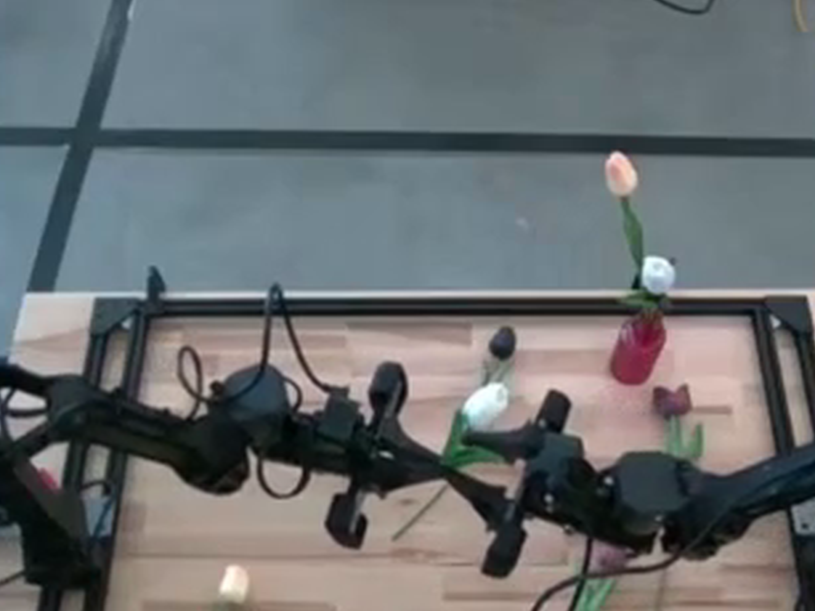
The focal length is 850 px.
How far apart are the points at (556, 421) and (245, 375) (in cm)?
30.0
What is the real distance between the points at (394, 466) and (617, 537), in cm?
22.5
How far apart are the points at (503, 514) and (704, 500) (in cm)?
18.9
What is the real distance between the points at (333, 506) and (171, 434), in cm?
16.9
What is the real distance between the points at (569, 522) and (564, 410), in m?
0.111
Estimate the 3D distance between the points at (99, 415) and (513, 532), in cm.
37.9
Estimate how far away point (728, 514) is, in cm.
77.0
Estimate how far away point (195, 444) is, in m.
0.832
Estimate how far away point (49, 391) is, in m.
0.726
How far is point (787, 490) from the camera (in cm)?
73.5
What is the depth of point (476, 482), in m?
0.801
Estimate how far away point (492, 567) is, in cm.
78.0
